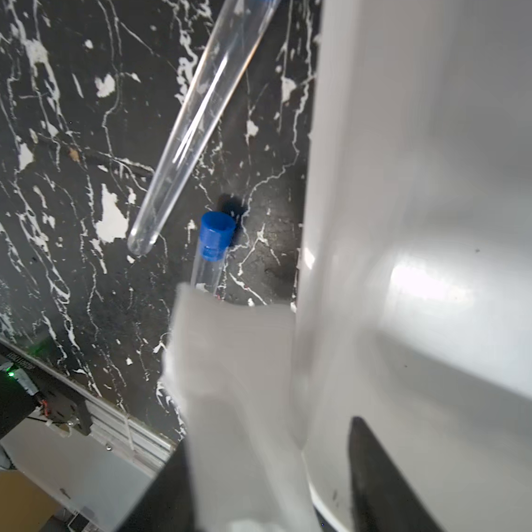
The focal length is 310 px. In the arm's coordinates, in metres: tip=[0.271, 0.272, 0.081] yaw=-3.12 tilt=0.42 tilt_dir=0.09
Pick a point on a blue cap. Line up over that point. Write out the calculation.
Blue cap: pixel (217, 225)
Where the gripper would land: (340, 303)
Gap right in the image ~ -0.060 m
Gap up in the image ~ 0.031 m
Image right, in the arm's axes = (cos(yaw), sin(yaw)) = (cos(-3.12), sin(-3.12)) = (-1.000, -0.022)
Image up, in the arm's axes = (-sin(yaw), cos(yaw)) = (0.022, -1.000)
Move = gap right * image right + gap up * image up = -0.060 * (-1.000, -0.022) + 0.031 * (0.022, -1.000) = (0.061, -0.030) m
Target = tip + move = (0.271, 0.272) + (0.061, -0.030) = (0.332, 0.242) m
Length of the move = sqrt(0.061**2 + (-0.030)**2) = 0.068 m
Lined up before the move (within 0.02 m)? 0.068 >= 0.02, so no
